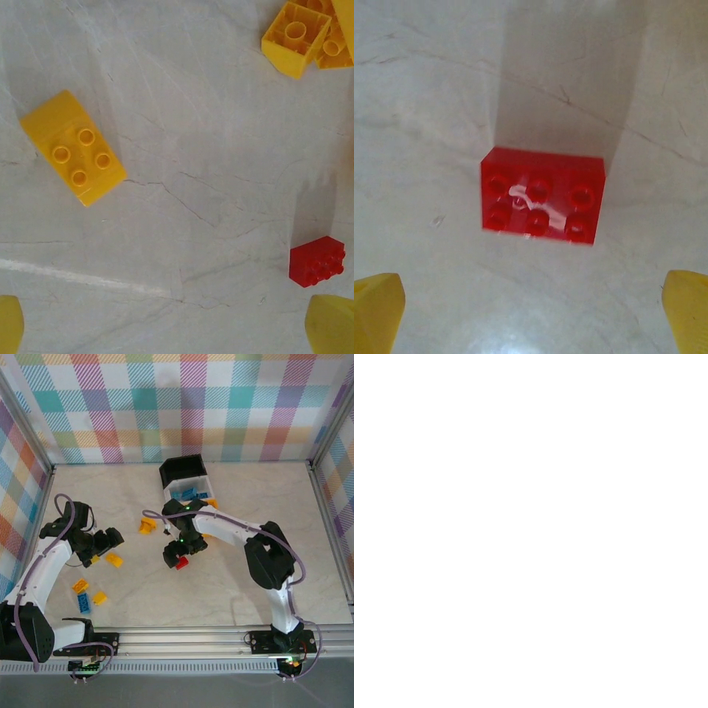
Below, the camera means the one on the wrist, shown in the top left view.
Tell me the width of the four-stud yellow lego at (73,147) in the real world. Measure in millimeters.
31 millimeters
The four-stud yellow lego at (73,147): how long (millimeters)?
61 millimeters
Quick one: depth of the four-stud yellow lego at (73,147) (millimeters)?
169 millimeters
